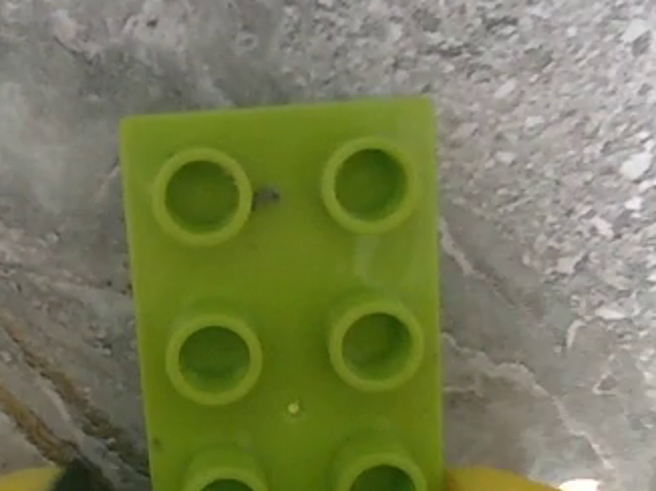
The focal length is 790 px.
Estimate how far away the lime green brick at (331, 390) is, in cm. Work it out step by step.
Physical size ≈ 3.0 cm
Edges: (144, 404), (439, 383)
Size in the image = √((439 - 144)² + (404 - 383)²) = 296 px
Distance from the camera = focal length × physical size / size in the image = 790 × 3.0 / 296 = 8.0 cm
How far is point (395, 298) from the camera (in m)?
0.079
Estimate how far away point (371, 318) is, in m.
0.080
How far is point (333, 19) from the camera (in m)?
0.086
